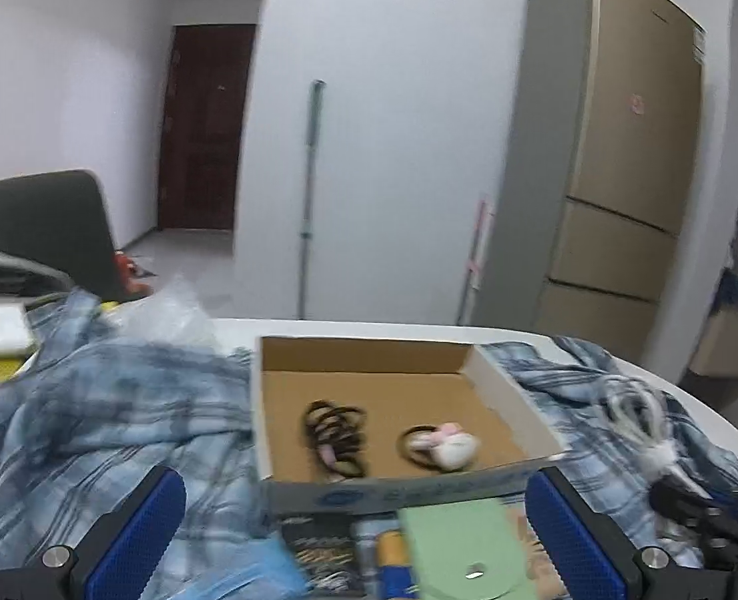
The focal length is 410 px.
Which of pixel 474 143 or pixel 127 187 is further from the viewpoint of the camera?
pixel 127 187

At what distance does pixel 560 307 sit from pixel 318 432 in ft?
3.441

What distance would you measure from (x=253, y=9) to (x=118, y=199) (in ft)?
7.259

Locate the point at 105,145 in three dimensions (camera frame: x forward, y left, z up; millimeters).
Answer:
(2389, 1884, 1195)

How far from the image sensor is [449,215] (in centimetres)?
150.2

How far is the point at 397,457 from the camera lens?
312 millimetres

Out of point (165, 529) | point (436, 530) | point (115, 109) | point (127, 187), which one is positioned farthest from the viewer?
point (127, 187)

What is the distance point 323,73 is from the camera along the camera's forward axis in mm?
1255

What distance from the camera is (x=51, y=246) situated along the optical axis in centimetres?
71.8

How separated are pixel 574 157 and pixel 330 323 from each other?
0.889m

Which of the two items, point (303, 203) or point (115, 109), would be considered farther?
point (115, 109)

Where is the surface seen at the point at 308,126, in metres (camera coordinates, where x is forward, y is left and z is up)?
(1.313, 0.200, 0.600)

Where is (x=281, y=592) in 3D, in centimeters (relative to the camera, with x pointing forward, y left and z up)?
(15.0, 4.0, -13.3)

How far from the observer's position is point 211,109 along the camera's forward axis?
3.437 metres

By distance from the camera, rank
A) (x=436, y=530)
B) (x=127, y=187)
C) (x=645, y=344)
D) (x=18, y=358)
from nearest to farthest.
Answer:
(x=436, y=530) → (x=18, y=358) → (x=645, y=344) → (x=127, y=187)

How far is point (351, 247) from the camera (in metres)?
1.488

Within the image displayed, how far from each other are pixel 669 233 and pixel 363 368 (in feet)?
4.138

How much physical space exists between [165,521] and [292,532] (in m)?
0.147

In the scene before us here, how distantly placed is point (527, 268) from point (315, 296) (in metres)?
0.763

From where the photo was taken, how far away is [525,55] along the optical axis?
1.260 m

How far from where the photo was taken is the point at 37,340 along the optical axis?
32.6 cm

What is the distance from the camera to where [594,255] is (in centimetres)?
109.6
